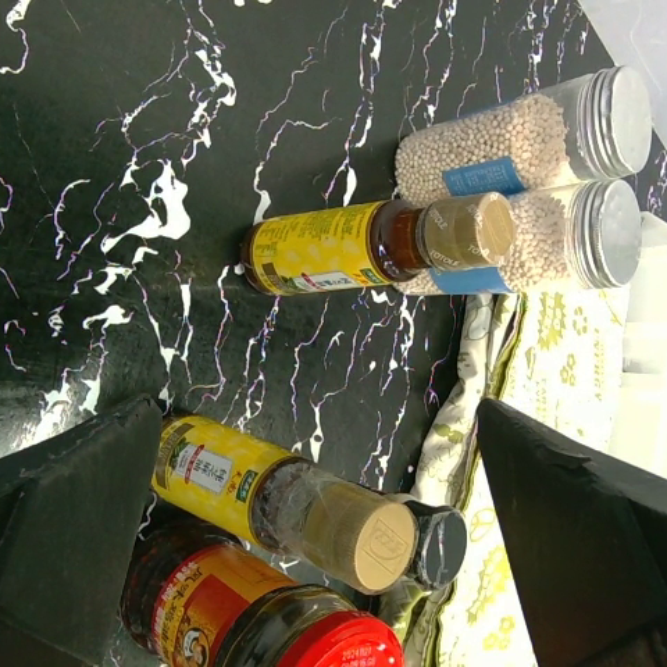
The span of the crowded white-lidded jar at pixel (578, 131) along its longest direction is 15.4 centimeters.
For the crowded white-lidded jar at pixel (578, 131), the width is 5.4 centimeters.
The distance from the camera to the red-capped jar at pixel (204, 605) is 21.7 centimeters.
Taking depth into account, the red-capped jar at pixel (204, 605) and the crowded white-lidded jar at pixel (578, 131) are 29.4 centimeters apart.
